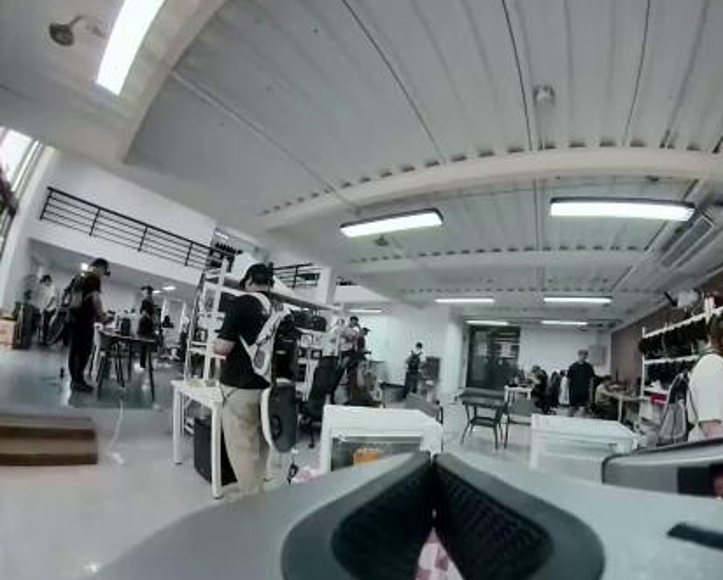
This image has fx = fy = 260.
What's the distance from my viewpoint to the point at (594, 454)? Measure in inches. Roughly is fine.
It's 49 in away.
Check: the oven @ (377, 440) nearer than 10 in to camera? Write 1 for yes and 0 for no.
0
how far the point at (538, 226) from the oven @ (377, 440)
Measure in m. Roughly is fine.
I'd say 3.05 m.
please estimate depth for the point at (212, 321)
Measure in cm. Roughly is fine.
The camera is 268 cm from the point at (212, 321).
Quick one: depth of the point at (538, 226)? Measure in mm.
It's about 2668 mm away.
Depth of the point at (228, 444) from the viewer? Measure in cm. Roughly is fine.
Close to 159 cm.
